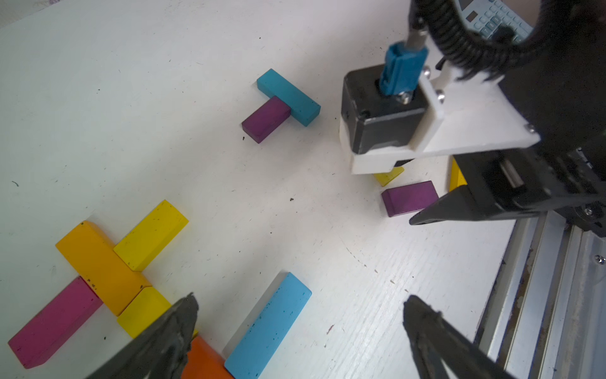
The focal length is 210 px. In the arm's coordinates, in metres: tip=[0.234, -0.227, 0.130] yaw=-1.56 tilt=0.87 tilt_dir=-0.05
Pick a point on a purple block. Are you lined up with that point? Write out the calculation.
Purple block: pixel (267, 118)
Where the gripper would land if lowered vertically: (291, 294)
Gap right in the picture ~ -0.033 m
Gap up in the picture ~ 0.186 m
Picture right, in the arm's axes = (cos(yaw), sin(yaw)) = (cos(-1.56), sin(-1.56)) = (0.011, -1.000)
Picture up, in the arm's axes = (-sin(yaw), cos(yaw)) = (1.000, 0.011)
Move = gap right * picture right + gap up * picture up = -0.033 * (0.011, -1.000) + 0.186 * (1.000, 0.011) = (0.186, 0.035) m
Goal = tip + move = (0.234, -0.227) + (0.186, 0.035) = (0.420, -0.192) m
Length of the move = sqrt(0.186**2 + 0.035**2) = 0.189 m
Lined up (within 0.02 m)? 0.189 >= 0.02, so no
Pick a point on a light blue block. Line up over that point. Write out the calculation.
Light blue block: pixel (268, 324)
Where the gripper would land if lowered vertically: (291, 294)
Gap right in the picture ~ -0.020 m
Gap up in the picture ~ -0.022 m
Picture right, in the arm's axes = (cos(yaw), sin(yaw)) = (cos(-1.56), sin(-1.56)) = (0.011, -1.000)
Picture up, in the arm's axes = (-sin(yaw), cos(yaw)) = (1.000, 0.011)
Move = gap right * picture right + gap up * picture up = -0.020 * (0.011, -1.000) + (-0.022) * (1.000, 0.011) = (-0.022, 0.020) m
Goal = tip + move = (0.234, -0.227) + (-0.022, 0.020) = (0.212, -0.207) m
Length of the move = sqrt((-0.022)**2 + 0.020**2) = 0.030 m
Lined up before moving (within 0.02 m)? 0.030 >= 0.02, so no
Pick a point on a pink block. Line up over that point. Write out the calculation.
Pink block: pixel (51, 323)
Where the gripper would land if lowered vertically: (291, 294)
Gap right in the picture ~ -0.198 m
Gap up in the picture ~ -0.020 m
Picture right, in the arm's axes = (cos(yaw), sin(yaw)) = (cos(-1.56), sin(-1.56)) = (0.011, -1.000)
Picture up, in the arm's axes = (-sin(yaw), cos(yaw)) = (1.000, 0.011)
Move = gap right * picture right + gap up * picture up = -0.198 * (0.011, -1.000) + (-0.020) * (1.000, 0.011) = (-0.022, 0.198) m
Goal = tip + move = (0.234, -0.227) + (-0.022, 0.198) = (0.212, -0.029) m
Length of the move = sqrt((-0.022)**2 + 0.198**2) = 0.199 m
Lined up before moving (within 0.02 m)? 0.199 >= 0.02, so no
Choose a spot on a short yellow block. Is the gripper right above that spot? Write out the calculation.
Short yellow block: pixel (143, 311)
Where the gripper would land if lowered vertically: (291, 294)
Gap right in the picture ~ -0.128 m
Gap up in the picture ~ -0.012 m
Picture right, in the arm's axes = (cos(yaw), sin(yaw)) = (cos(-1.56), sin(-1.56)) = (0.011, -1.000)
Picture up, in the arm's axes = (-sin(yaw), cos(yaw)) = (1.000, 0.011)
Move = gap right * picture right + gap up * picture up = -0.128 * (0.011, -1.000) + (-0.012) * (1.000, 0.011) = (-0.013, 0.128) m
Goal = tip + move = (0.234, -0.227) + (-0.013, 0.128) = (0.221, -0.099) m
Length of the move = sqrt((-0.013)**2 + 0.128**2) = 0.129 m
Lined up (within 0.02 m)? 0.129 >= 0.02, so no
